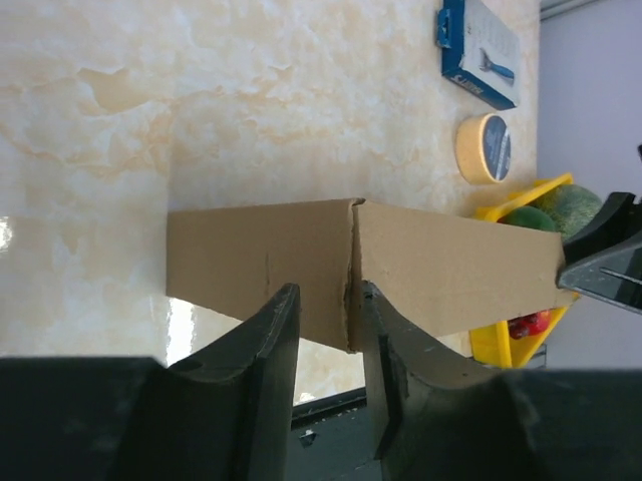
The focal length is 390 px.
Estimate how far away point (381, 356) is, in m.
0.082
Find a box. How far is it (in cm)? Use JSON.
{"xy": [457, 275], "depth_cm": 20.1}
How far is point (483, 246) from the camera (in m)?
0.222
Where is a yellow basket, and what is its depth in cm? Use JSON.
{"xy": [494, 346], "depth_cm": 56.5}
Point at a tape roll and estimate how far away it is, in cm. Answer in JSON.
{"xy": [483, 142], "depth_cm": 54.3}
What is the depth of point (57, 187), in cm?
23.6
